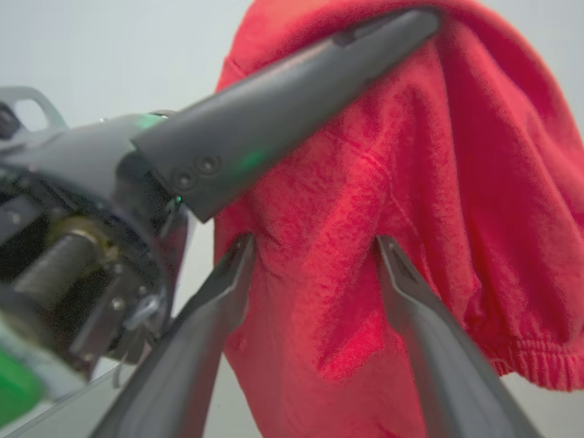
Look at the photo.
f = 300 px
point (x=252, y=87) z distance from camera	8.2 cm
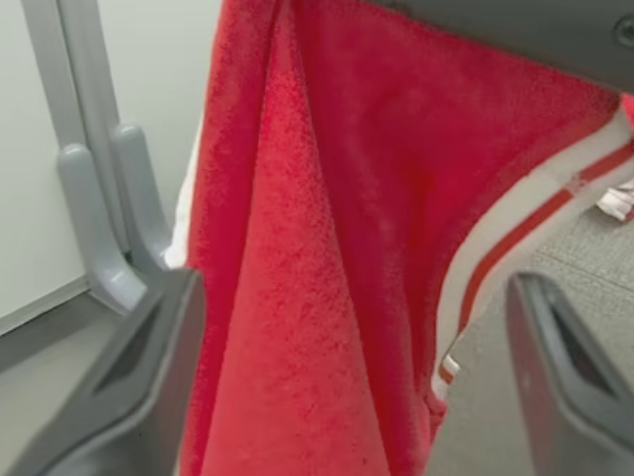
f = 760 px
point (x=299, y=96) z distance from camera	14.6 cm
